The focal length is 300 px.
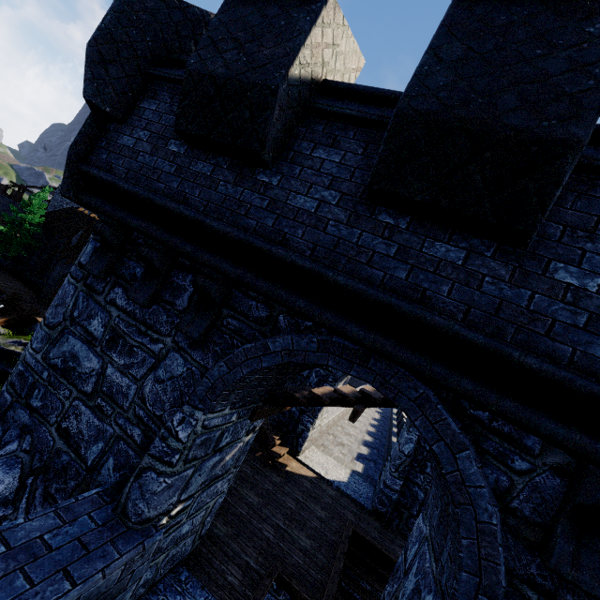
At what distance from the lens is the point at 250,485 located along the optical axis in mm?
7797

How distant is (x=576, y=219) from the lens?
2.40 metres

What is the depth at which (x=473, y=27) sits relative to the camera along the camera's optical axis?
2.47 meters

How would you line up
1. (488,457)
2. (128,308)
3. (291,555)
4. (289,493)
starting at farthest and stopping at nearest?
(289,493) > (291,555) > (128,308) > (488,457)

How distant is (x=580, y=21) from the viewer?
7.30 feet

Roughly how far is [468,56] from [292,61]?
1594 mm

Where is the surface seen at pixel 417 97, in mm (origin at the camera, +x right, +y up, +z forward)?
(971, 1676, 2477)

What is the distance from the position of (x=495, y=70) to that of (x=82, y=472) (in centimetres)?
605

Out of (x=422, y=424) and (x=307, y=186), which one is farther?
(x=307, y=186)

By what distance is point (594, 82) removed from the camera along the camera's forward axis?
82.7 inches

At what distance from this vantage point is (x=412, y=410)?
2.81m

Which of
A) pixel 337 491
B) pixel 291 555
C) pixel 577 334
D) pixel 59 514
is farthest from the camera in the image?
pixel 337 491

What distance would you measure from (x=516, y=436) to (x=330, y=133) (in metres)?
3.44

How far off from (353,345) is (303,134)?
94.9 inches

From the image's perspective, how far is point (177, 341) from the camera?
151 inches

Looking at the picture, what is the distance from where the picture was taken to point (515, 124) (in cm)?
220

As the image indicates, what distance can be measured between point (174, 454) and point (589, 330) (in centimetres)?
400

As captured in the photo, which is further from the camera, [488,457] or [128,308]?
[128,308]

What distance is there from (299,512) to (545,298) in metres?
7.90

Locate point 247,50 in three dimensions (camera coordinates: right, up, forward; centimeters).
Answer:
(-56, 266, 320)

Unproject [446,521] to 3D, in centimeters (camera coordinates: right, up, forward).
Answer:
(152, -230, 311)

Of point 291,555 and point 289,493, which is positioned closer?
point 291,555

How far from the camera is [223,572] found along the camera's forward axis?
507 cm
